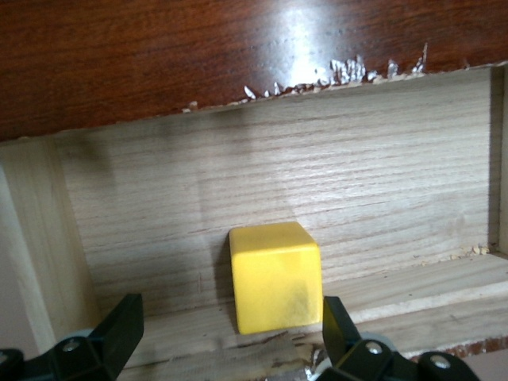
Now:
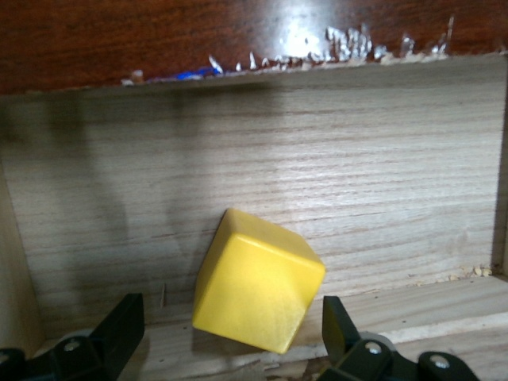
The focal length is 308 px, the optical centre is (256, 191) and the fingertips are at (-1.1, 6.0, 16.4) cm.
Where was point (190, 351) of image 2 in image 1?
[227, 327]
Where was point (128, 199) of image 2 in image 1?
[167, 201]
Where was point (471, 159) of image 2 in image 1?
[463, 150]
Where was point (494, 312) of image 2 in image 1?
[489, 283]
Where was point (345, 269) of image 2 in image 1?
[356, 253]
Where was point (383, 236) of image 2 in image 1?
[389, 223]
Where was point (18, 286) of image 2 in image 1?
[81, 279]
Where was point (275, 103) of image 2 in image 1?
[288, 112]
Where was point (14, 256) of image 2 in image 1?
[77, 254]
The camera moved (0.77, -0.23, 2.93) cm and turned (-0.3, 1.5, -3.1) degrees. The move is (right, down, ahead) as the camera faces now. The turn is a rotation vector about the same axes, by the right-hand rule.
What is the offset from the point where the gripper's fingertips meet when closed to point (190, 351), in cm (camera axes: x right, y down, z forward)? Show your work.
In image 1: (227, 327)
Lens distortion: small
With the camera's turn undone = (227, 327) rotated by (0.3, -1.5, 3.1) degrees = (212, 324)
Disparity in y = 324 - 351 = -27 px
Pixels from centre = 324 - 191 = 133 px
Depth = (focal length × move down - pixels from centre × move ahead) / disparity = (308 × (-0.23) - 133 × 2.93) / (-27) = (-70.84 - 389.69) / (-27) = -460.53 / (-27) = 17.1 cm
Right of the camera = (x - centre x) × depth / focal length = (190 - 256) × 17.1 / 308 = -3.7 cm
Down from the camera = (y - centre y) × depth / focal length = (351 - 191) × 17.1 / 308 = 8.9 cm
From the fingertips = (right, down, depth) - fingertips = (-3.7, 8.9, 17.1) - (-1.1, 6.0, 16.4) = (-2.6, 2.9, 0.7) cm
Between the fingers? no
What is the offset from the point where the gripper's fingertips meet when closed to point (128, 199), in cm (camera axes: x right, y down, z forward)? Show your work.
In image 1: (167, 201)
Lens distortion: small
With the camera's turn undone = (167, 201) rotated by (0.3, -1.5, 3.1) degrees = (158, 194)
Disparity in x = 158 - 128 = 30 px
Pixels from centre = 158 - 256 = -98 px
Depth = (focal length × move right - pixels from centre × move ahead) / disparity = (308 × 0.77 - (-98) × 2.93) / 30 = (237.16 - (-287.14)) / 30 = 524.3 / 30 = 17.5 cm
Right of the camera = (x - centre x) × depth / focal length = (128 - 256) × 17.5 / 308 = -7.3 cm
Down from the camera = (y - centre y) × depth / focal length = (199 - 191) × 17.5 / 308 = 0.5 cm
From the fingertips = (right, down, depth) - fingertips = (-7.3, 0.5, 17.5) - (-1.1, 6.0, 16.4) = (-6.2, -5.5, 1.1) cm
Between the fingers? no
